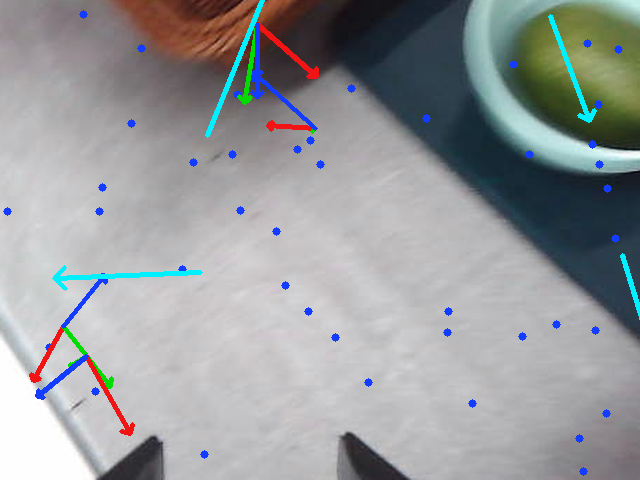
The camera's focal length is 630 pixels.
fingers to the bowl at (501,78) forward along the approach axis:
8.8 inches.
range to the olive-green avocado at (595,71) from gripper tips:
10.0 inches.
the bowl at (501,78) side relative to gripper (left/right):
Right.
